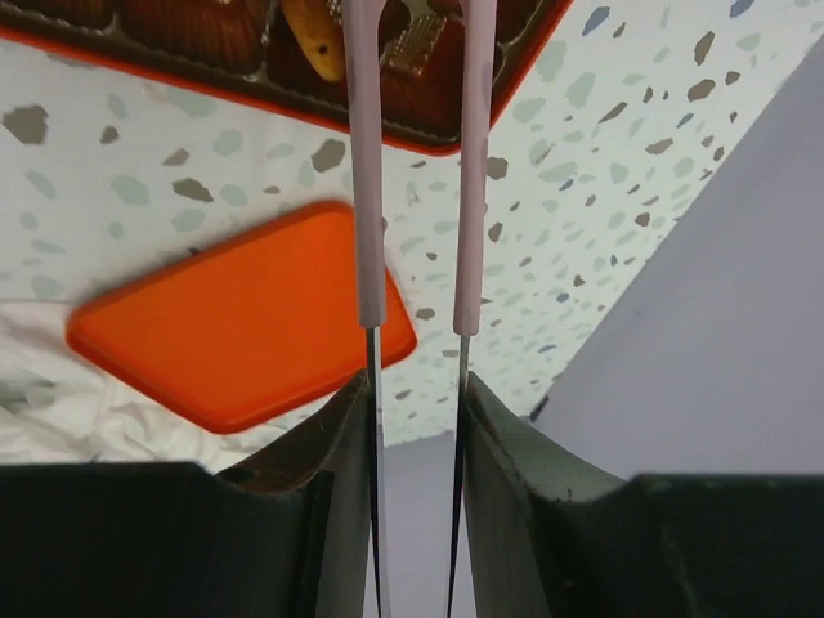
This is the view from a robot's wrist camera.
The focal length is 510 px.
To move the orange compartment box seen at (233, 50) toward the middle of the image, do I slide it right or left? Right
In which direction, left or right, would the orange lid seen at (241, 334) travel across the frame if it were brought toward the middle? Right
